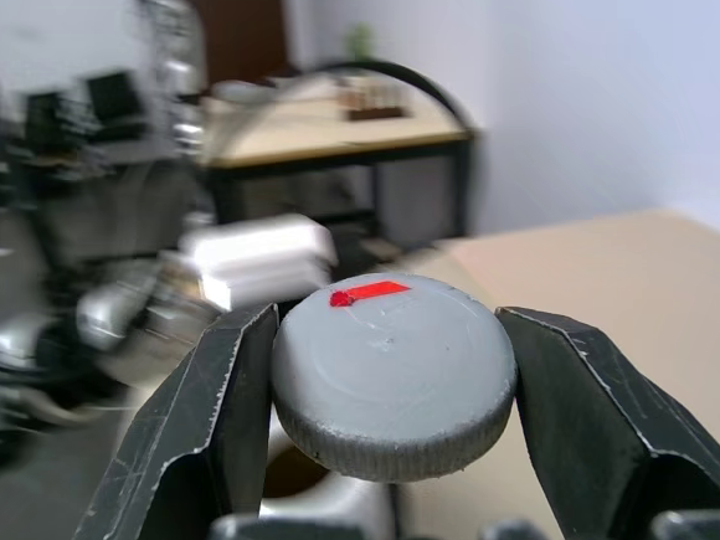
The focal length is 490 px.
Of the spot at pixel <153, 338> and the lid at <392, 373>, which has the smaller depth? Answer in a sentence.
When the spot at pixel <153, 338> and the lid at <392, 373> are compared by distance to the camera, the closer is the lid at <392, 373>.
Find the distance between the spot at pixel <307, 266> and the camera. In cm, please. Answer in a sentence.
From the viewpoint of this photo, the spot at pixel <307, 266> is 14.6 cm away.
How far into the scene is the spot at pixel <669, 426>, counting from the camera, in cm? Answer in a sentence.
The range from the camera to the spot at pixel <669, 426> is 6.2 cm.
depth of the spot at pixel <643, 404>
In cm, please. Answer in a sentence.
The camera sees the spot at pixel <643, 404> at a depth of 6.5 cm.
Which is at a greater distance from the camera, the spot at pixel <5, 406> or the spot at pixel <330, 451>? Answer in a sentence.
Between the spot at pixel <5, 406> and the spot at pixel <330, 451>, the more distant from the lens is the spot at pixel <5, 406>.
